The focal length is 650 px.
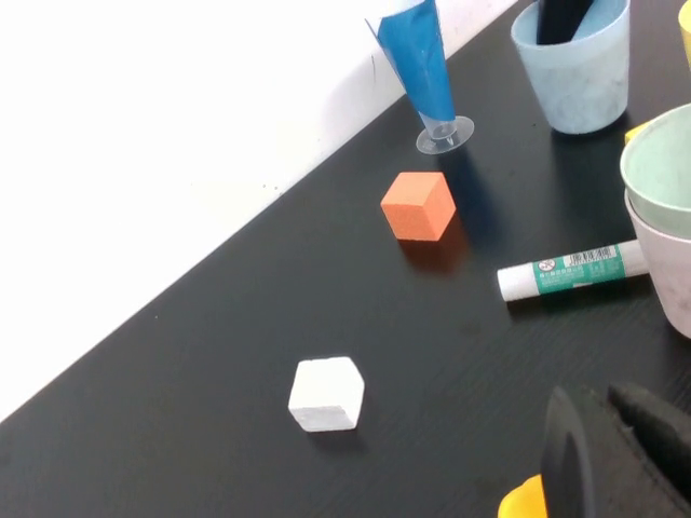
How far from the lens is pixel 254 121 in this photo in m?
0.600

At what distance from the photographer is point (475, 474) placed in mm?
340

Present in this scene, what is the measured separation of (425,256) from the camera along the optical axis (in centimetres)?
48.6

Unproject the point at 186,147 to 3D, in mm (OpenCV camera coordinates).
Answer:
(-139, -102, 568)

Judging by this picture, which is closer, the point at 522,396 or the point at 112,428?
the point at 522,396

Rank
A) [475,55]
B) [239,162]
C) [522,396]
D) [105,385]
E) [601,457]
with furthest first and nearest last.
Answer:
[475,55]
[239,162]
[105,385]
[522,396]
[601,457]

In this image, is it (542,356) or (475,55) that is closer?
(542,356)

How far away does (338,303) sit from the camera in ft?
1.595

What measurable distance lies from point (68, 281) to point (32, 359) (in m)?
0.073

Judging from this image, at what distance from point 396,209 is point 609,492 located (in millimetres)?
406

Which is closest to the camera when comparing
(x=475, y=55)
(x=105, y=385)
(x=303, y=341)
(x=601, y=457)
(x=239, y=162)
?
(x=601, y=457)

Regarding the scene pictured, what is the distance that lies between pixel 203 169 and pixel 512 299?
0.311m

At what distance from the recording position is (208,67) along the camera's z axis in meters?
0.557

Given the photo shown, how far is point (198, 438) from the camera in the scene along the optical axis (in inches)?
17.38

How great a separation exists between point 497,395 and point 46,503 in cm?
31.5

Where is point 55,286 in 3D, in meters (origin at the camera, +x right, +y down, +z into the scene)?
(-0.239, 0.017, 0.540)

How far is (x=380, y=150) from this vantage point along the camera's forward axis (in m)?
0.633

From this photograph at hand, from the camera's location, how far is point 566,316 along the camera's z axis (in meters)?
0.390

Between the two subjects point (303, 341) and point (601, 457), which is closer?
point (601, 457)

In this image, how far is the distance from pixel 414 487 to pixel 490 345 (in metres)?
0.098

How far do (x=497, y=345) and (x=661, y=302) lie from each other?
0.093 m

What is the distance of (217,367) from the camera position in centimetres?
48.9

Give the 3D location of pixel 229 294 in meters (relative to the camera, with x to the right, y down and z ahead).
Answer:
(-0.100, 0.024, 0.554)
